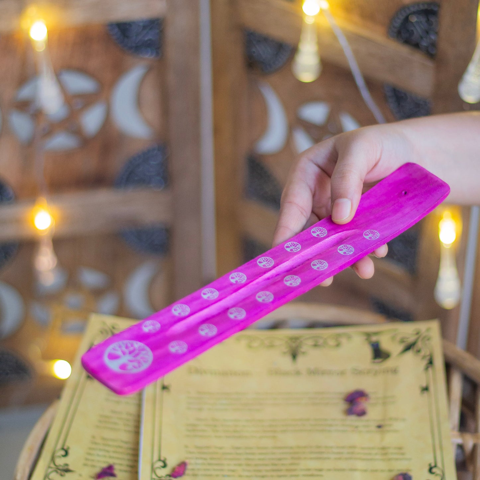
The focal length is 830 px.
The glowing light bulb at 447,265 sits 74.5 cm from the camera.
From one end to the other, the pink incense stick holder is roughly 24.8 cm.
A gripper closing on the pink incense stick holder needs an opening of about 3.3 cm.
Based on the photo, the length of the glowing light bulb at 447,265 is estimated at 8.8 cm.
